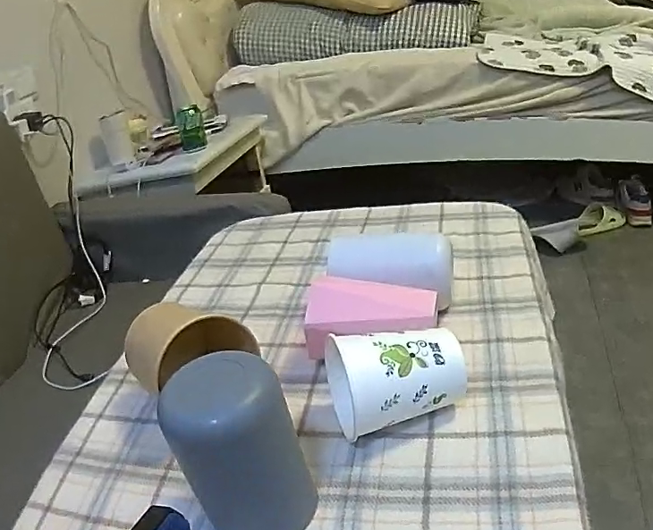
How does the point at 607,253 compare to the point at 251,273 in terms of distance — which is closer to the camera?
the point at 251,273

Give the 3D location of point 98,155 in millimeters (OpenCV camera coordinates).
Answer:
(-665, -334, 1490)

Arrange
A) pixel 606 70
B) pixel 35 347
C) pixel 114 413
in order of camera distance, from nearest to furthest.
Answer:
pixel 114 413, pixel 35 347, pixel 606 70

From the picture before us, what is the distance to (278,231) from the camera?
712 millimetres

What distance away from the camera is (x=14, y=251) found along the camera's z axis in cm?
100.1

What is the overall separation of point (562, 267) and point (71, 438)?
1.400m

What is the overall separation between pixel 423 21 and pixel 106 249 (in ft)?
4.057

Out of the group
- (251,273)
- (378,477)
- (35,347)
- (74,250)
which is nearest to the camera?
(378,477)

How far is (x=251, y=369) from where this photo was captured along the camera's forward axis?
0.286 meters

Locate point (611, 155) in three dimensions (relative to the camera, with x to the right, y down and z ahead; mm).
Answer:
(854, -369, 1518)

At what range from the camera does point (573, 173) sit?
1874mm

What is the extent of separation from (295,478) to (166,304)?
0.201m

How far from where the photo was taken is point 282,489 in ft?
0.927

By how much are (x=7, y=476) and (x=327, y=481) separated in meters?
0.617

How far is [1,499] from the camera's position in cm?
64.2

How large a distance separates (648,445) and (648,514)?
0.558 ft

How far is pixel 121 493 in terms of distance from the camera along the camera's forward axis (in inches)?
13.88

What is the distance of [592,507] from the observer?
790 millimetres

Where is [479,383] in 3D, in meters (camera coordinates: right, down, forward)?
(0.112, 0.087, 0.388)

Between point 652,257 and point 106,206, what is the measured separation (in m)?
1.498

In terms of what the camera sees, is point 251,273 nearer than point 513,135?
Yes

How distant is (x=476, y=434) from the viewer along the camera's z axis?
34.3 cm

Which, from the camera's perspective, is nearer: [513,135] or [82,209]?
[82,209]
